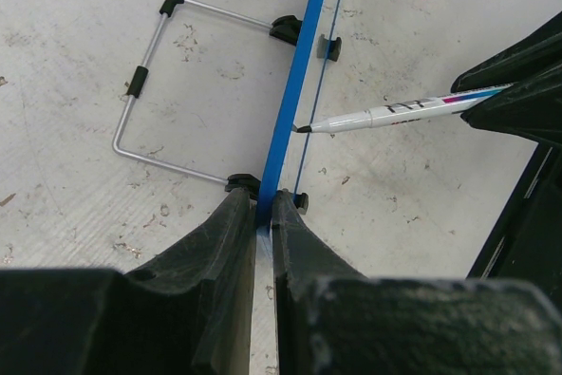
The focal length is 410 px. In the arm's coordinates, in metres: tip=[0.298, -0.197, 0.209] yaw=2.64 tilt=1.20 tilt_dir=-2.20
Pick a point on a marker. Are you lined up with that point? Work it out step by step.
Marker: pixel (416, 109)
Where the gripper would land if it went straight down: (191, 241)
Gap right in the picture ≈ 0.079 m
Gap up in the picture ≈ 0.050 m
Picture right, in the arm's axes = (cos(yaw), sin(yaw)) = (cos(2.64), sin(2.64)) = (-0.877, 0.481)
Picture up, in the arm's axes = (-sin(yaw), cos(yaw)) = (-0.481, -0.877)
Move = gap right * picture right + gap up * picture up = 0.079 * (-0.877, 0.481) + 0.050 * (-0.481, -0.877) = (-0.093, -0.006) m
New position = tip + move = (0.298, -0.197) + (-0.093, -0.006) = (0.205, -0.203) m
Distance to move = sqrt((-0.093)^2 + (-0.006)^2) = 0.093 m
Lined up (within 0.02 m)? 0.093 >= 0.02, so no
